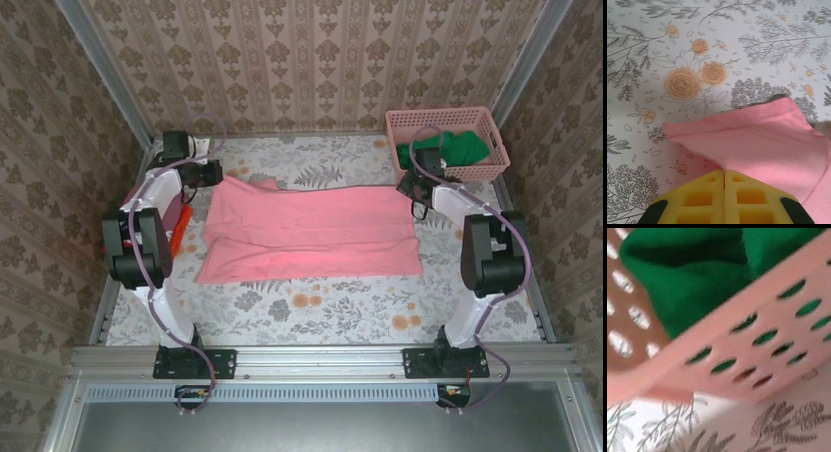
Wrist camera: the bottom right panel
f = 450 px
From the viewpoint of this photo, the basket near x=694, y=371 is 5.0 in away.
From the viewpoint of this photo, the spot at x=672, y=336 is 6.1 in away.
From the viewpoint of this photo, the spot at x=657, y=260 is 6.3 in away.
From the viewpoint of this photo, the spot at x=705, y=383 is 5.3 in away.
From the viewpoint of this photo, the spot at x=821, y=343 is 6.0 in away.
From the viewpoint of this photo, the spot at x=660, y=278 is 6.0 in away.
